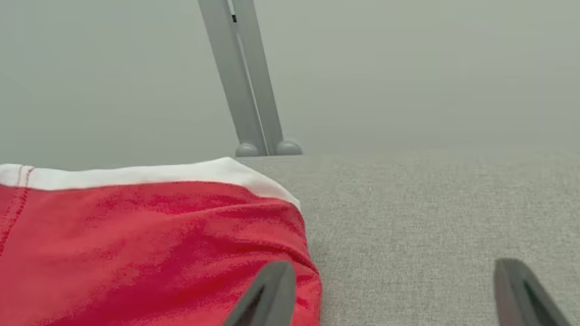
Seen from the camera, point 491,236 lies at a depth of 0.290 meters.
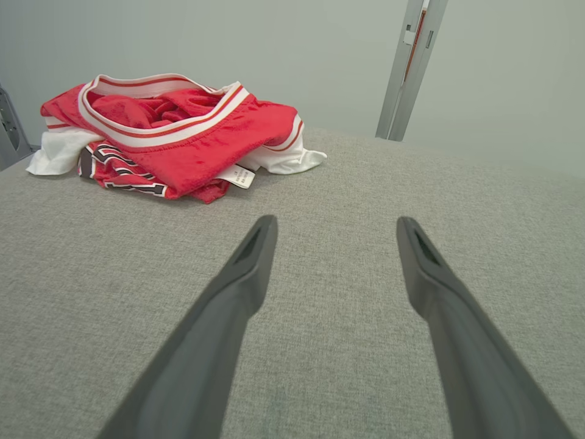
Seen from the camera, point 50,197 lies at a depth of 0.270 meters.
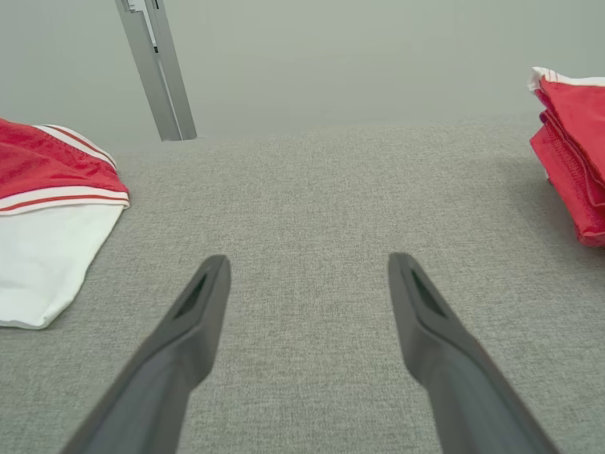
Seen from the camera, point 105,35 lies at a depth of 0.679 meters.
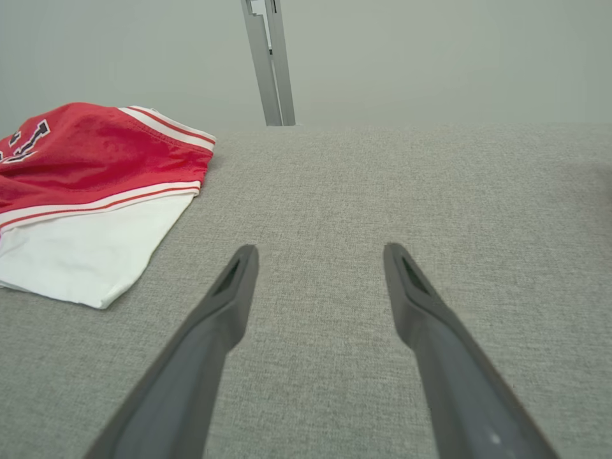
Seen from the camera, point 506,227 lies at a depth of 0.215 meters.
